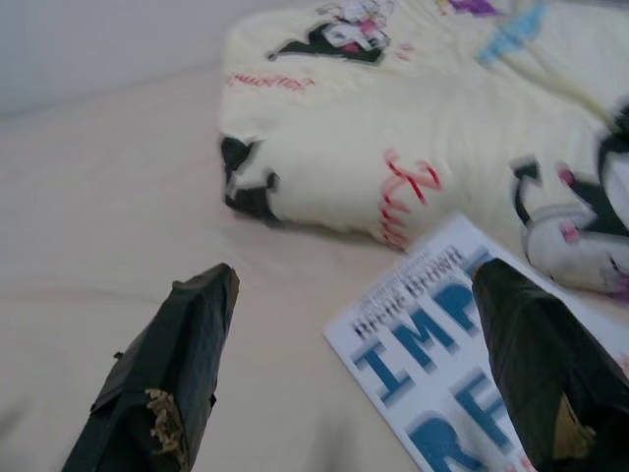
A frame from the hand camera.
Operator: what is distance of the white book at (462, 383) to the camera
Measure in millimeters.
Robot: Roughly 241 mm.
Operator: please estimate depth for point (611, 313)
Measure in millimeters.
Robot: Roughly 275 mm.
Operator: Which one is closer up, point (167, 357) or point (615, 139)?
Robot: Point (167, 357) is the nearer one.
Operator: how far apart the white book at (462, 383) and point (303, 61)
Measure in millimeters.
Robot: That's roughly 545 mm.
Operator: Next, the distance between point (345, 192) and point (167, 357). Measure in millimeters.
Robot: roughly 266 mm
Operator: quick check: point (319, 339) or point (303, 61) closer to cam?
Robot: Point (319, 339), I think.
